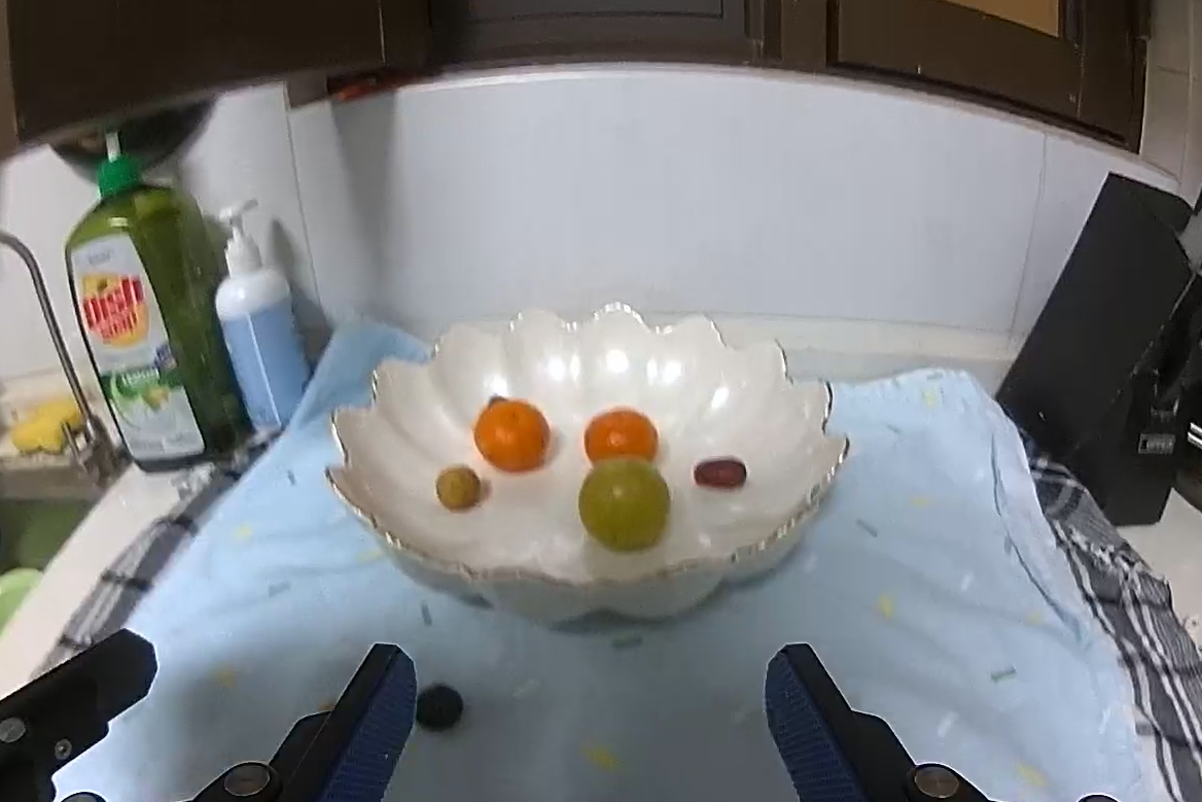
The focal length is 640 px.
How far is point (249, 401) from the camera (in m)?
0.450
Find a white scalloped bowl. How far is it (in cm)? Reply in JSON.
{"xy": [389, 447], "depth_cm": 37.8}
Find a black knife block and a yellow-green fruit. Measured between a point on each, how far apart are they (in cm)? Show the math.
Black knife block: at (1087, 387), depth ≈ 34.4 cm
Yellow-green fruit: at (624, 502), depth ≈ 32.3 cm
Gap in the image plane ≈ 34.2 cm
Depth gap = 34.4 - 32.3 = 2.1 cm
Straight-line distance = √(gap in the image plane² + depth gap²) = √(34.2² + 2.1²) = 34.3 cm
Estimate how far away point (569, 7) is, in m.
0.457
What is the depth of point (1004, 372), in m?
0.471
